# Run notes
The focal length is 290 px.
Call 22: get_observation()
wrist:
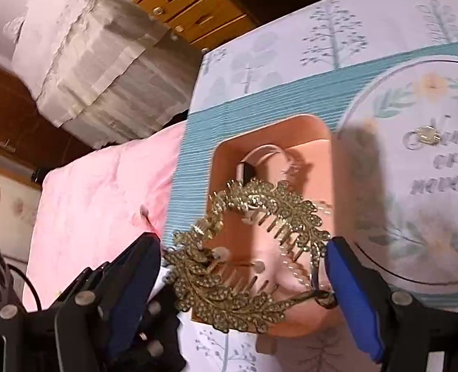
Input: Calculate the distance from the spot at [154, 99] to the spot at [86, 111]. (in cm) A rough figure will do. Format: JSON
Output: {"value_cm": 59}
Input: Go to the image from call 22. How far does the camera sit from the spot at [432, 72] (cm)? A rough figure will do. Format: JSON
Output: {"value_cm": 20}
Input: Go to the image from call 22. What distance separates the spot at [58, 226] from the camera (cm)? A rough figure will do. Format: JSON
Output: {"value_cm": 119}
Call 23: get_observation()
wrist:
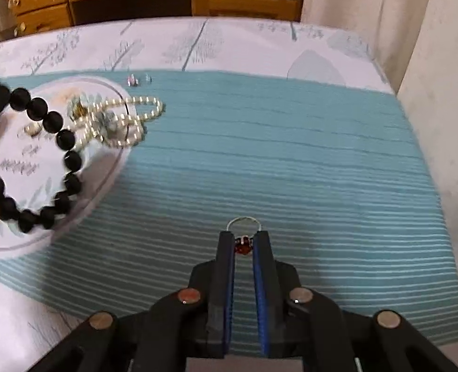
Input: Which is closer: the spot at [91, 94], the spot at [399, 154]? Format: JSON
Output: {"value": "spot at [399, 154]"}
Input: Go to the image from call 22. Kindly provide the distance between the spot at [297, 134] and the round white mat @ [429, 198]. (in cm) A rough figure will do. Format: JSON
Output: {"value_cm": 13}
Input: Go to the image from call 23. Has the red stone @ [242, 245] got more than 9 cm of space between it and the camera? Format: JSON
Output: {"value": true}
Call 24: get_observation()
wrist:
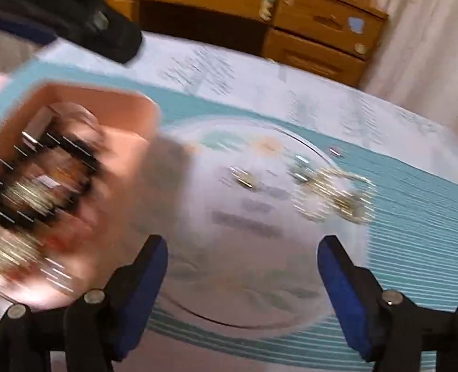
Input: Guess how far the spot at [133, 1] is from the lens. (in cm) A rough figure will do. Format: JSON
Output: {"value_cm": 83}
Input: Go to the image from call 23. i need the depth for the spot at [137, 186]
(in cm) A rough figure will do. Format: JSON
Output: {"value_cm": 18}
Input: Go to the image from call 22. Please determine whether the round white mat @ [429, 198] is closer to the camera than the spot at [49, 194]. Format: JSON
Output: {"value": true}
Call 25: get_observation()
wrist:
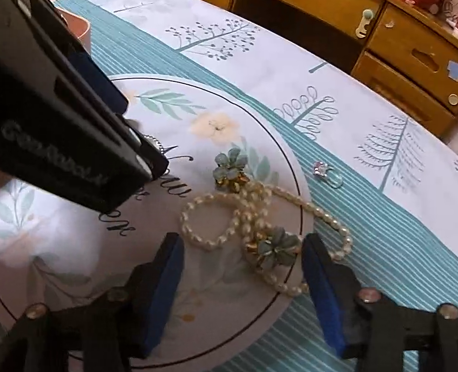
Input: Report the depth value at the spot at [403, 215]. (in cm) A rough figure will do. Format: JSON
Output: {"value_cm": 17}
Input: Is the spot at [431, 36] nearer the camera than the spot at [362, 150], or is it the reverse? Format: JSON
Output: {"value": "spot at [362, 150]"}
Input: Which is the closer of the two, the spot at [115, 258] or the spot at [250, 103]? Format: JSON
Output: {"value": "spot at [115, 258]"}
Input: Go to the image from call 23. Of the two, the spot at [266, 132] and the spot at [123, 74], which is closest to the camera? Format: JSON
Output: {"value": "spot at [266, 132]"}
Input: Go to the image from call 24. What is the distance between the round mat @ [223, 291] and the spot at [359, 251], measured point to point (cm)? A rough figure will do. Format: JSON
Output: {"value_cm": 11}
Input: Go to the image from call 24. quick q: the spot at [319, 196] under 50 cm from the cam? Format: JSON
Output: {"value": true}
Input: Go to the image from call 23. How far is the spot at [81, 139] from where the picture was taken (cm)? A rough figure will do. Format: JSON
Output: {"value_cm": 21}
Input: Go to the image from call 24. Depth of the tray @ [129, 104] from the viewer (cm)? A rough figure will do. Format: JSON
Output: {"value_cm": 22}
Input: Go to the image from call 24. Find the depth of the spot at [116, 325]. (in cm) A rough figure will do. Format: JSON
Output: {"value_cm": 7}
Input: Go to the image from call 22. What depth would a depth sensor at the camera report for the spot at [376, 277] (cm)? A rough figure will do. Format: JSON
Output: {"value_cm": 8}
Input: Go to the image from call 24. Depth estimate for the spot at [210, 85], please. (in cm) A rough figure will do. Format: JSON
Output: {"value_cm": 32}
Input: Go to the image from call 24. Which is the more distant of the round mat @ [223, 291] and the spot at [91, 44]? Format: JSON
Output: {"value": "round mat @ [223, 291]"}
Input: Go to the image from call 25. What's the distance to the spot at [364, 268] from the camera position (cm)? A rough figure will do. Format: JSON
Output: {"value_cm": 14}
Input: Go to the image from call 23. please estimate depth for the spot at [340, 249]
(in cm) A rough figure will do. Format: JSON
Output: {"value_cm": 16}
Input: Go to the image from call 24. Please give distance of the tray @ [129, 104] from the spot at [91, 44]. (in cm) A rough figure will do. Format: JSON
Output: {"value_cm": 14}
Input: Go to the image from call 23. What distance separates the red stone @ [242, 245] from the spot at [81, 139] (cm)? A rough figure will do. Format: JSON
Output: {"value_cm": 16}
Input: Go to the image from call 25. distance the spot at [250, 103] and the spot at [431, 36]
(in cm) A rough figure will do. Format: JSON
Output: {"value_cm": 68}
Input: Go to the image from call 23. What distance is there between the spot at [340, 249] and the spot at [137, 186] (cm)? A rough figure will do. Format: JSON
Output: {"value_cm": 13}
